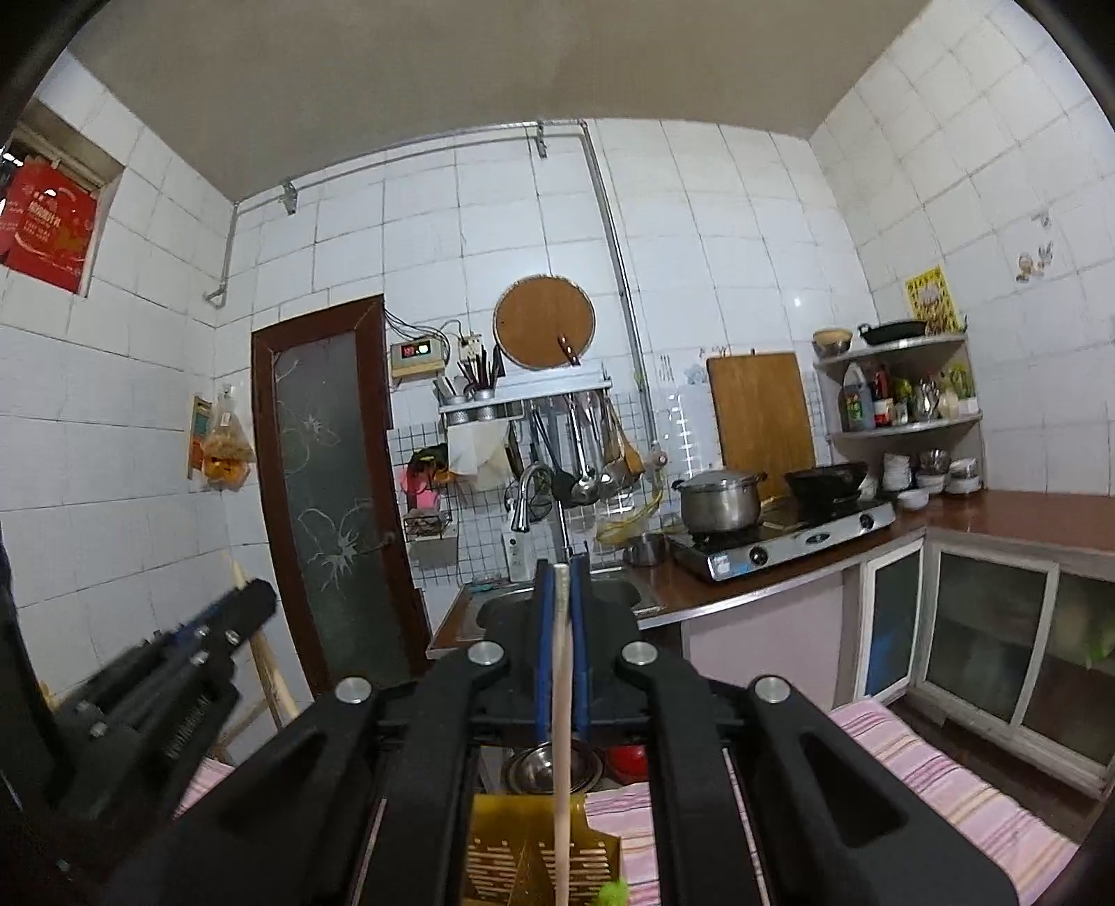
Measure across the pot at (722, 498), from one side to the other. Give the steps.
True size ≈ 17.9 cm
Edges: (718, 469), (724, 532)
Size in the image = √((724 − 718)² + (532 − 469)²) = 63 px
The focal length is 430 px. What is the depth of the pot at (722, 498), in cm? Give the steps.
Depth = focal length × true size ÷ size in the image = 430 × 17.9 ÷ 63 = 122.2 cm
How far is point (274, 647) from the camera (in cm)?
144.6
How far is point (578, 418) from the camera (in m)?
1.463
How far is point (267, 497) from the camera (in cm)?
146.8
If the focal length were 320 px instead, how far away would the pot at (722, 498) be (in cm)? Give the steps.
Depth = focal length × true size ÷ size in the image = 320 × 17.9 ÷ 63 = 90.9 cm
